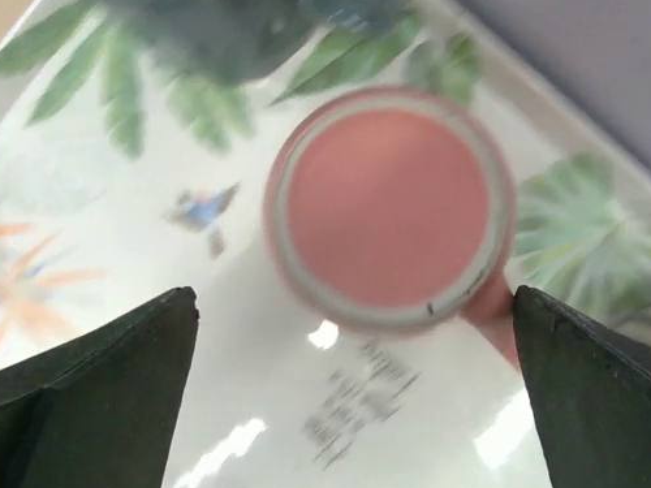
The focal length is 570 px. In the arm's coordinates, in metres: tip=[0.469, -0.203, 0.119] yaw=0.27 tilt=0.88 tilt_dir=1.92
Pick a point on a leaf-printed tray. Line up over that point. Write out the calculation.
Leaf-printed tray: pixel (72, 201)
Going straight down, the gripper lands at: (372, 308)
Error right in the picture ≈ -0.131 m
Error up in the picture ≈ 0.047 m
Picture right, in the arm's axes = (cos(yaw), sin(yaw)) = (cos(0.27), sin(0.27)) = (0.964, 0.267)
Picture up, in the arm's axes = (-sin(yaw), cos(yaw)) = (-0.267, 0.964)
Move = error right × picture right + error up × picture up = -0.131 × (0.964, 0.267) + 0.047 × (-0.267, 0.964) = (-0.139, 0.010) m
Target = tip + move = (0.469, -0.203) + (-0.139, 0.010) = (0.330, -0.193) m
Length of the move = √((-0.139)² + 0.010²) = 0.139 m
Lined up to begin with (within 0.02 m)? 0.139 ≥ 0.02, so no
